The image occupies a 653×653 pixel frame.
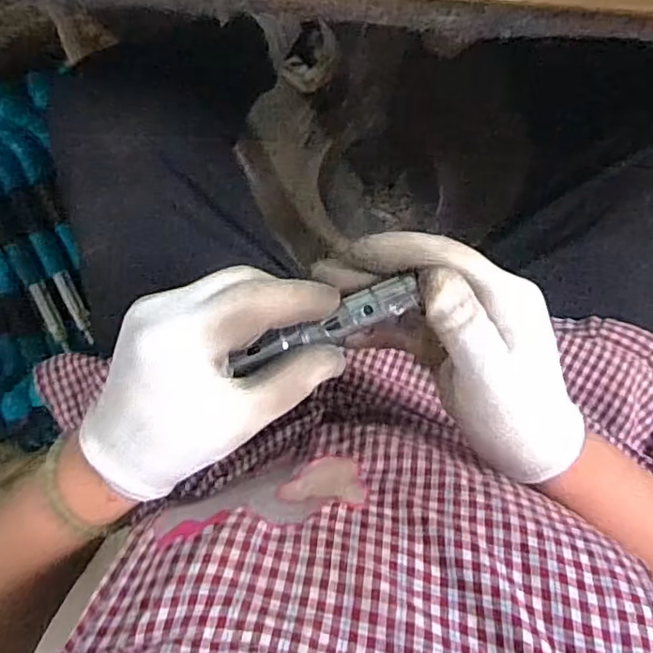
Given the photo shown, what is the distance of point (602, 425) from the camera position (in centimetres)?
44.5

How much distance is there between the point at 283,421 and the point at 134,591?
0.181 m

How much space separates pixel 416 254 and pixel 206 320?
3.99 inches

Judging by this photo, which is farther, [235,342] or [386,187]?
[386,187]

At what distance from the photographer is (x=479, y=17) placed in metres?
0.311

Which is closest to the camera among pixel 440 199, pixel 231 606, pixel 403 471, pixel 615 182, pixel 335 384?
pixel 231 606

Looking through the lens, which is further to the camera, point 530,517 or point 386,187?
point 386,187

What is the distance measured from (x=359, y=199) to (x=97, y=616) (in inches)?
29.82

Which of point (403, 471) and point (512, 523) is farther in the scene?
point (403, 471)

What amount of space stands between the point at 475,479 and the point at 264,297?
13.6cm

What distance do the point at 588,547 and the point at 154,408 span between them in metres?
0.200

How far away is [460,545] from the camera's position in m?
0.258

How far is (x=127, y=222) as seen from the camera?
0.483 m

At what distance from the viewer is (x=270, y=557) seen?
0.850 feet

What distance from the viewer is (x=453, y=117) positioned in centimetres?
86.3

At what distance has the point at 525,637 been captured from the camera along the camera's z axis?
0.227 meters

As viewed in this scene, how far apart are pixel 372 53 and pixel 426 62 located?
0.081 metres

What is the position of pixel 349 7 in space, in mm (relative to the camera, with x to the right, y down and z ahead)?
(12, -169, 318)

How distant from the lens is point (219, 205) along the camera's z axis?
490 millimetres

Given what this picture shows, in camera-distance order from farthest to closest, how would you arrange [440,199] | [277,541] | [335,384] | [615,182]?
[440,199] → [615,182] → [335,384] → [277,541]

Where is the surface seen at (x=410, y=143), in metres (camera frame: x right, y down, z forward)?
(0.125, -0.274, 0.897)

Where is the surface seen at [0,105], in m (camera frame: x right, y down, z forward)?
(-0.386, -0.262, 0.711)

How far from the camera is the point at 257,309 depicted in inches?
10.50
